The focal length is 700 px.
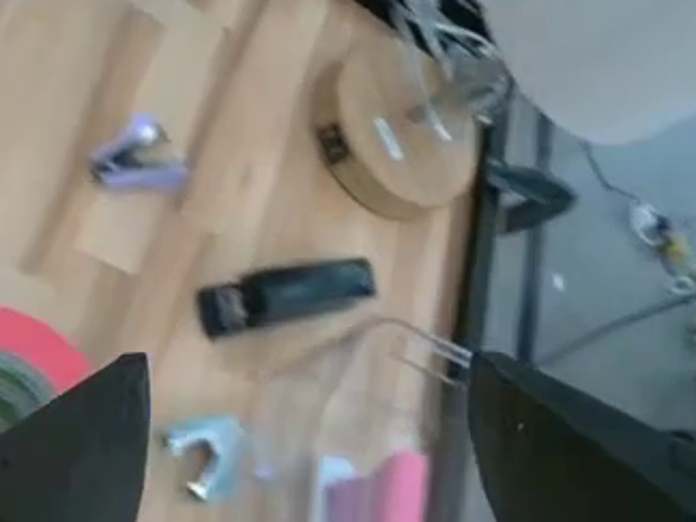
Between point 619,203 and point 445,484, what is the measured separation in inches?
86.61

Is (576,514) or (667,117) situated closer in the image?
(576,514)

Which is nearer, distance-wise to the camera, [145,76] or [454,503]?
[145,76]

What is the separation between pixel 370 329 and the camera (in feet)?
1.689

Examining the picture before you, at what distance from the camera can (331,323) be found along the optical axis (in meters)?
0.494

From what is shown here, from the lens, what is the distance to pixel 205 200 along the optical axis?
0.454 m

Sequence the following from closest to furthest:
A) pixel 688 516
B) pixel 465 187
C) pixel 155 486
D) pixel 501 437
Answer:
pixel 688 516, pixel 501 437, pixel 155 486, pixel 465 187

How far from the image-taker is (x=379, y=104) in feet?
1.741

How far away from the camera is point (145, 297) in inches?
16.13

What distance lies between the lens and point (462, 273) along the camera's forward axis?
59.3 centimetres

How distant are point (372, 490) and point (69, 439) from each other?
347 millimetres

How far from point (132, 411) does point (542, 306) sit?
2.096 meters

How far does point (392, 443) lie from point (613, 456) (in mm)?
439

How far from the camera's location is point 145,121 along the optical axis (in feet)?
1.411

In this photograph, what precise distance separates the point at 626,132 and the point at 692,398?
2.297 m

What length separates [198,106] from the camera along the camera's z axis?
47.0 cm

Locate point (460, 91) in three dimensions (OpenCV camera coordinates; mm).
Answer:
(80, -124, 525)

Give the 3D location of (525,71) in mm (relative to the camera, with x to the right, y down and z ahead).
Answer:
(94, -103, 394)

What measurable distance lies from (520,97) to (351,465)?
39.3 cm

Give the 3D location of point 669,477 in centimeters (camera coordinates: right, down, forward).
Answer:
(3.0, 2.1, 7.1)

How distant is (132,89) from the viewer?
441 millimetres

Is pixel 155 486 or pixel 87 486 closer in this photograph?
pixel 87 486

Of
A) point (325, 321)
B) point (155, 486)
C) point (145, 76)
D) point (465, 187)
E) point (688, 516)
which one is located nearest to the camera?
point (688, 516)
